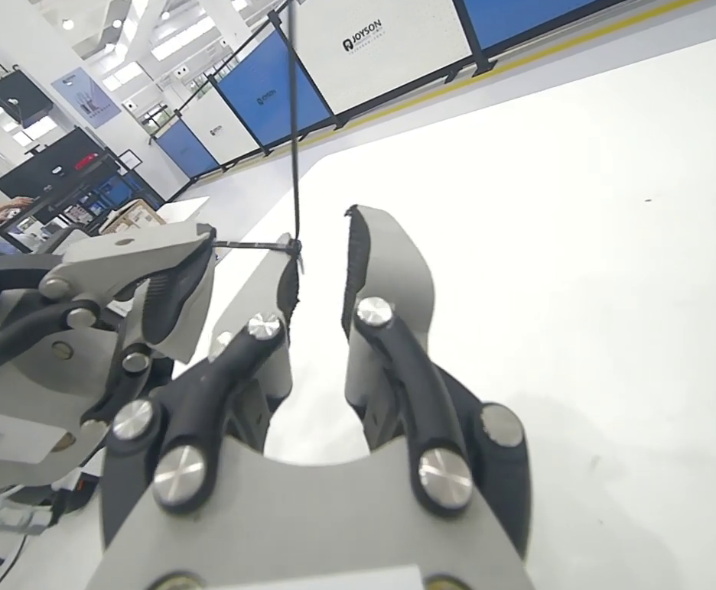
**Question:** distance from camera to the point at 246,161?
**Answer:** That's 402.3 cm.

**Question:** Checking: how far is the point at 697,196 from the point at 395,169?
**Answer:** The distance is about 31.4 cm.

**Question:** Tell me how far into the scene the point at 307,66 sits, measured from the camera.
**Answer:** That's 265.2 cm.

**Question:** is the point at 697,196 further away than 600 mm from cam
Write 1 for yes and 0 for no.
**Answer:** 0

